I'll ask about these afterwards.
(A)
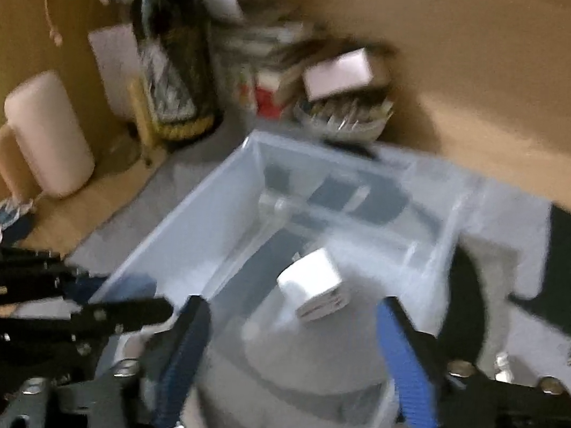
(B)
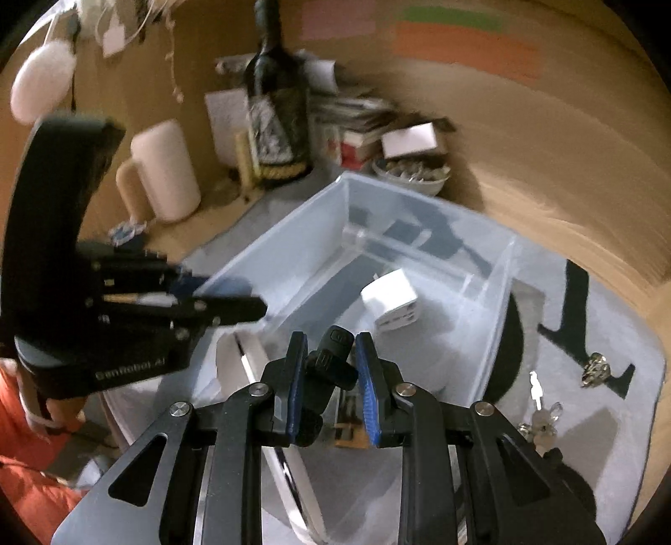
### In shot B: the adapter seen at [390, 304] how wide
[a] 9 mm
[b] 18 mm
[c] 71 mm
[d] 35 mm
[d] 35 mm

